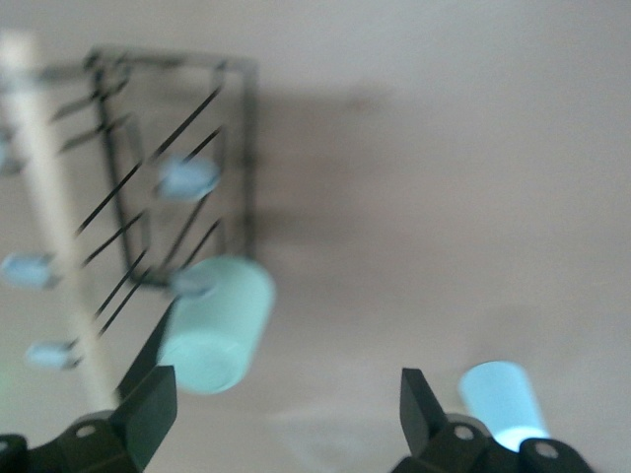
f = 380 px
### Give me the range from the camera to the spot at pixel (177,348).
9.6 inches

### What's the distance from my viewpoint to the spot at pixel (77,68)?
12.4 inches

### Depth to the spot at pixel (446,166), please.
13.4 inches

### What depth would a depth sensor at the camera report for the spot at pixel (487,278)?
15.4 inches

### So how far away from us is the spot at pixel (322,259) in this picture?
15.4 inches

